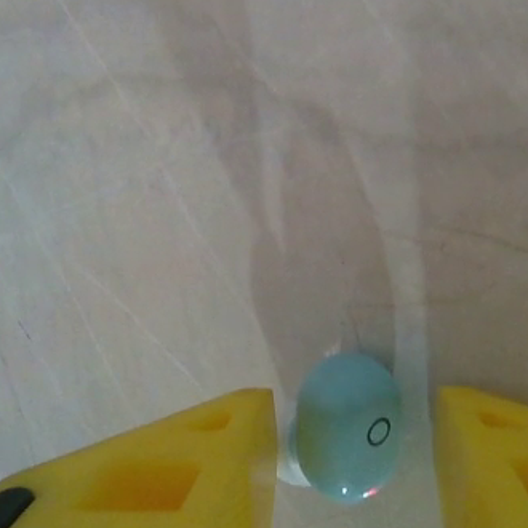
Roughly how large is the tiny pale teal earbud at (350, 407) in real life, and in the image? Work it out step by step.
True size ≈ 2.1 cm
Edges: (335, 498), (360, 353)
Apparent size = √((360 - 335)² + (498 - 353)²) = 147 px
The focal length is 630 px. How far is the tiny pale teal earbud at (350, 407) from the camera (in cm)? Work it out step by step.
Distance from the camera = focal length · true size / apparent size = 630 · 2.1 / 147 = 9.0 cm
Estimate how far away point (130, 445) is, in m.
0.072
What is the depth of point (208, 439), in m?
0.074
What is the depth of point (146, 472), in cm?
7.1
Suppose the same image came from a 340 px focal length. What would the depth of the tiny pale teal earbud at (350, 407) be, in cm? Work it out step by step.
Distance from the camera = focal length · true size / apparent size = 340 · 2.1 / 147 = 4.9 cm
